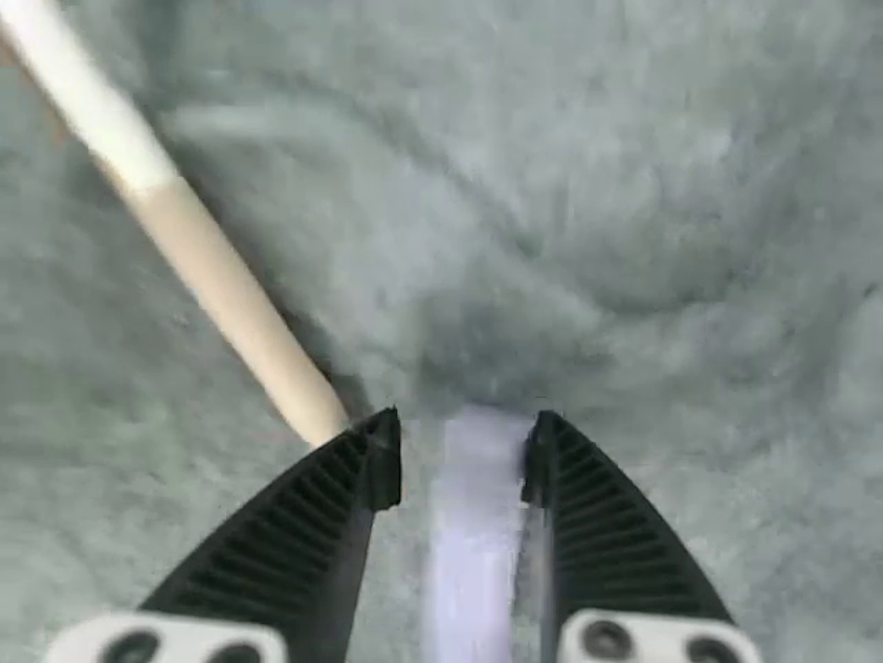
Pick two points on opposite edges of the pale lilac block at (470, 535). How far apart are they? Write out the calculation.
Actual size ≈ 2.0 cm
Edge pixels: (429, 532), (521, 539)
Size in pixels = √((521 - 429)² + (539 - 532)²) = 92 px
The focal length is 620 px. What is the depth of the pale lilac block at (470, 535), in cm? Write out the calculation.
Distance = focal length × actual size / size in pixels = 620 × 2.0 / 92 = 13.5 cm
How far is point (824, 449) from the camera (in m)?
0.129
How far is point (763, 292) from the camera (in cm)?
12.2
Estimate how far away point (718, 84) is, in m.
0.114
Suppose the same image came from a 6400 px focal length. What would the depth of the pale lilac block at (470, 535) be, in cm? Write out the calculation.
Distance = focal length × actual size / size in pixels = 6400 × 2.0 / 92 = 139.1 cm
